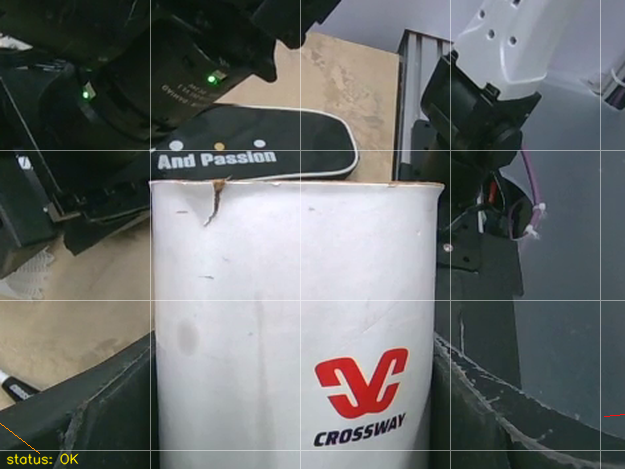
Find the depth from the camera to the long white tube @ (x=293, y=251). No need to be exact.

Roughly 0.09 m.

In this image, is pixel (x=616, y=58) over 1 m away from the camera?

No.

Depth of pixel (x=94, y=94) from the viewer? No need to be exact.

Roughly 0.24 m.

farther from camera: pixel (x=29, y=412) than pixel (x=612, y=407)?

No.

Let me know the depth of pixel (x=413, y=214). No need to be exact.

Roughly 0.10 m.

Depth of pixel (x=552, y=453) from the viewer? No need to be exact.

Roughly 0.06 m.

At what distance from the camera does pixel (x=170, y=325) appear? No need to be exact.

Roughly 0.10 m.

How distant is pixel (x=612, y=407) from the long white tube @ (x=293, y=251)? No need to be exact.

Roughly 0.44 m.

